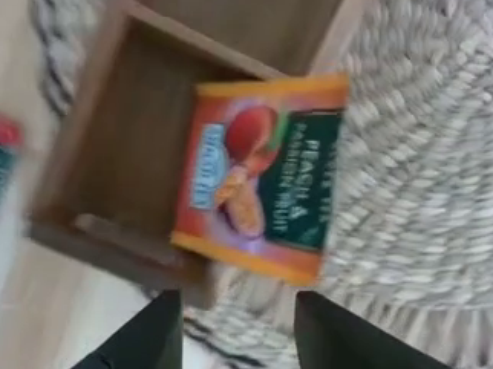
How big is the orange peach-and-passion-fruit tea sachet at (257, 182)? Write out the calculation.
Real size ≈ 6.3 cm
Edges: (243, 267), (276, 81)
Size in pixels = √((276 - 243)² + (267 - 81)²) = 189 px
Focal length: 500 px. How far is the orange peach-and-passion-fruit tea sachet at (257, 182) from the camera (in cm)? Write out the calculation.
Depth = focal length · real size / size in pixels = 500 · 6.3 / 189 = 16.7 cm
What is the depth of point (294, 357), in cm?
25.0
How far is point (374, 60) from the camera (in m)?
0.215
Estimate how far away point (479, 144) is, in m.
0.225
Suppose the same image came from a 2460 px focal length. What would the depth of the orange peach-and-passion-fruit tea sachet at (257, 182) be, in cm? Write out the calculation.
Depth = focal length · real size / size in pixels = 2460 · 6.3 / 189 = 82.0 cm
